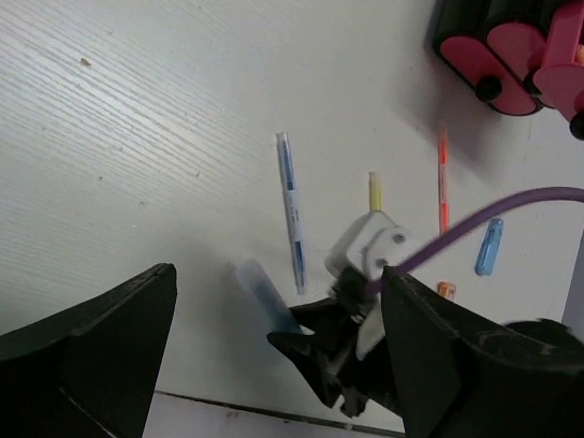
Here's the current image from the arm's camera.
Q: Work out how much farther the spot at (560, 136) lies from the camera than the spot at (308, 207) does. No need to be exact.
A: 30 cm more distance.
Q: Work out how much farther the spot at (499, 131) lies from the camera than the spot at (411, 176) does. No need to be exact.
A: 10 cm more distance.
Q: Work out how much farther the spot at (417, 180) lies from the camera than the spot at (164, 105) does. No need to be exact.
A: 18 cm more distance.
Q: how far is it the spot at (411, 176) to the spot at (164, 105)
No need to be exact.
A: The distance is about 29 cm.
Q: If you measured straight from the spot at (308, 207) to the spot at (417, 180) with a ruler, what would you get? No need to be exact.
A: About 16 cm apart.
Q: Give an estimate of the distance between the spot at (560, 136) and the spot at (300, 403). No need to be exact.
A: Estimated: 62 cm.
